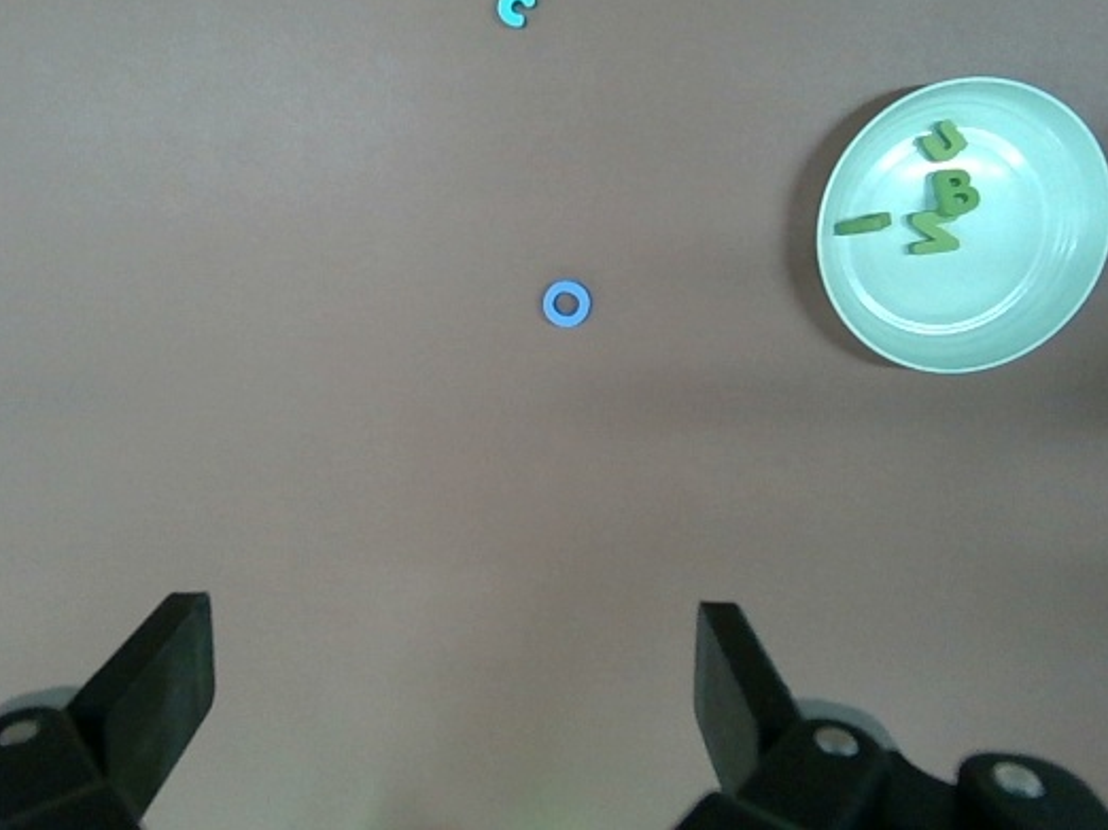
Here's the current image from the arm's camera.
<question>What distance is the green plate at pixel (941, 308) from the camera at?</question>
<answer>57.8 centimeters.</answer>
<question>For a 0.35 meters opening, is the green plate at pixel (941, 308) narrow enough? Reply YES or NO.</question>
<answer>YES.</answer>
